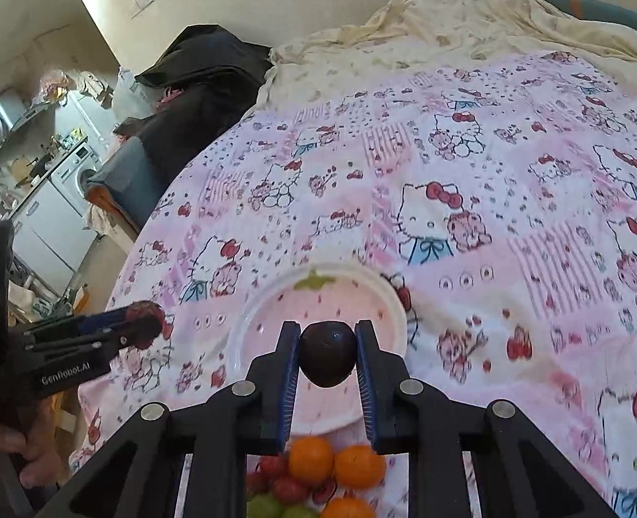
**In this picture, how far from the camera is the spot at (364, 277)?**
approx. 33.6 centimeters

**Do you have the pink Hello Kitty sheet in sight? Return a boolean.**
true

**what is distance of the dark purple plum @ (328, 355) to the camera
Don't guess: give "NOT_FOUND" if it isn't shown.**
approx. 10.8 centimeters

